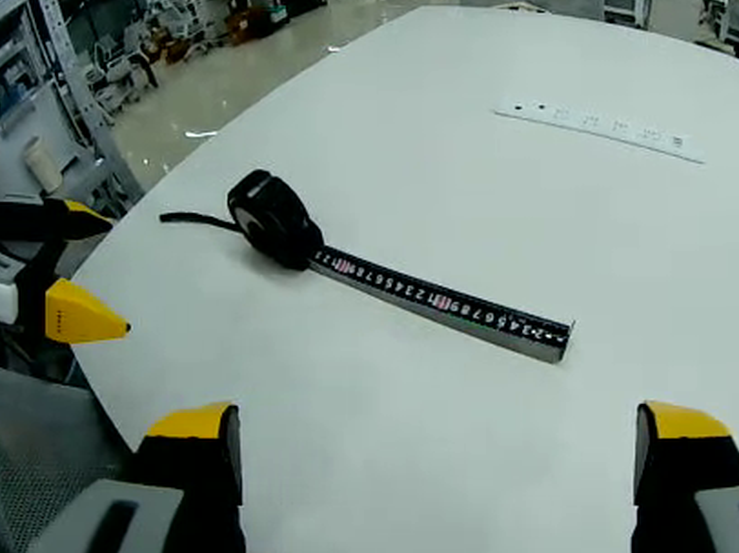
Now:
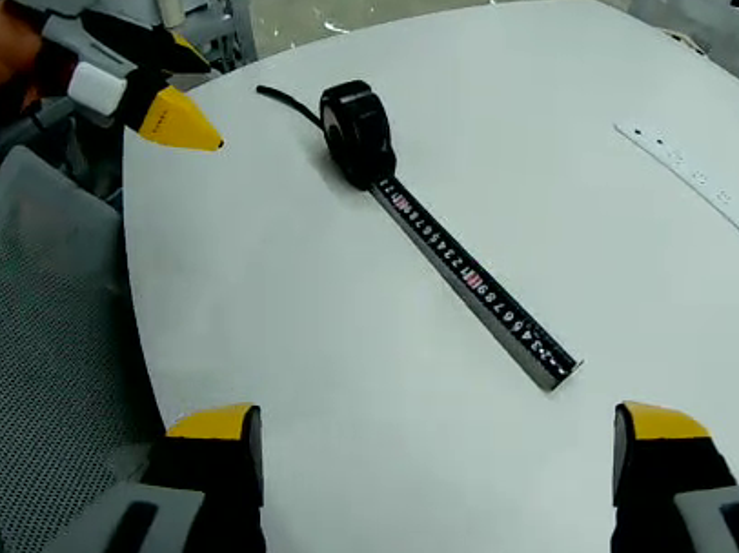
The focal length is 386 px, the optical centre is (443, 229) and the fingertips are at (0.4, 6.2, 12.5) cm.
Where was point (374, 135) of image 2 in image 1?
[292, 216]
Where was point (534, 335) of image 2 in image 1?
[520, 322]
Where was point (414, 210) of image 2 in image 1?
[358, 267]
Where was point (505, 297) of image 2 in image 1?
[478, 303]
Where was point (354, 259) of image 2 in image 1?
[325, 334]
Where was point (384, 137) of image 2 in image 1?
[302, 214]
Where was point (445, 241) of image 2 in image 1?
[400, 281]
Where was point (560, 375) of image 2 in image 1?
[560, 343]
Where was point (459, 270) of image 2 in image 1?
[425, 299]
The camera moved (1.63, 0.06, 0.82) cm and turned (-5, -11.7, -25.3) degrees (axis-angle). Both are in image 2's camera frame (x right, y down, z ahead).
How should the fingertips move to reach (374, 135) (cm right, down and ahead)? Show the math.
Same point in image 1: (292, 216)
Lens distortion: too large to triangulate
Depth ≈ 32.2 cm
Right of the camera ≈ -6.0 cm
Down from the camera ≈ -8.1 cm
From the fingertips = (right, down, depth) − fingertips = (-6.0, -8.1, 32.2) − (0.4, 6.2, 12.5) = (-6.4, -14.3, 19.7) cm
Between the fingers? no
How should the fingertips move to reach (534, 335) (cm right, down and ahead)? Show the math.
Same point in image 1: (520, 322)
Lens distortion: too large to triangulate
Depth ≈ 25.8 cm
Right of the camera ≈ 6.3 cm
Down from the camera ≈ 7.4 cm
From the fingertips = (right, down, depth) − fingertips = (6.3, 7.4, 25.8) − (0.4, 6.2, 12.5) = (5.9, 1.2, 13.3) cm
Between the fingers? no
